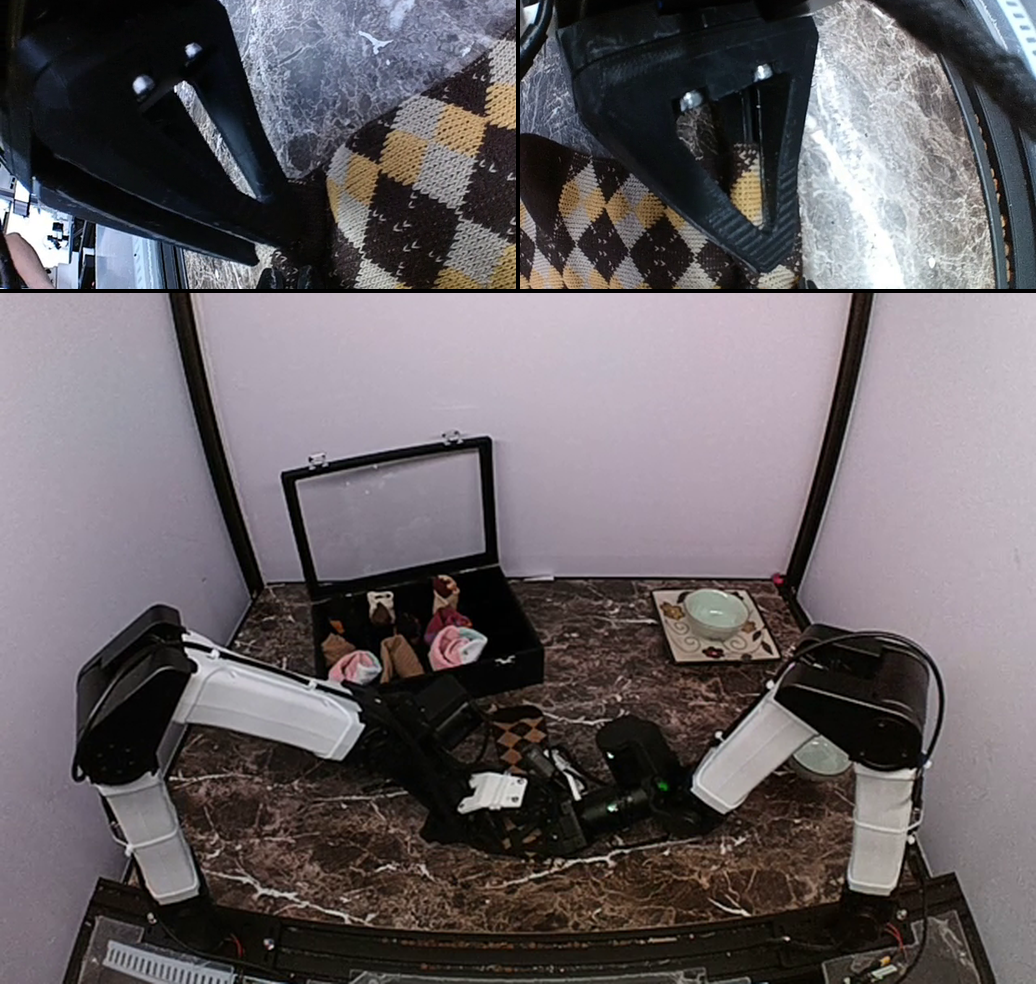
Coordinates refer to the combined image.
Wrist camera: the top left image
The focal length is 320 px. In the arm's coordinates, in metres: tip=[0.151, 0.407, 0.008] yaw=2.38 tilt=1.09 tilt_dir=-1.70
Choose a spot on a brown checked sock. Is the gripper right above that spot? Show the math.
Brown checked sock: pixel (464, 176)
Spot straight below the gripper: (289, 281)
Error right in the image ≈ 0.057 m
Error up in the image ≈ 0.026 m
Image right, in the arm's axes = (cos(yaw), sin(yaw)) = (cos(2.38), sin(2.38)) = (-0.724, 0.690)
Image up, in the arm's axes = (-sin(yaw), cos(yaw)) = (-0.690, -0.724)
Move = error right × image right + error up × image up = 0.057 × (-0.724, 0.690) + 0.026 × (-0.690, -0.724) = (-0.059, 0.021) m
Goal = tip + move = (0.151, 0.407) + (-0.059, 0.021) = (0.092, 0.428) m
Length of the move = √((-0.059)² + 0.021²) = 0.063 m
Lined up (within 0.02 m)? 0.063 ≥ 0.02, so no
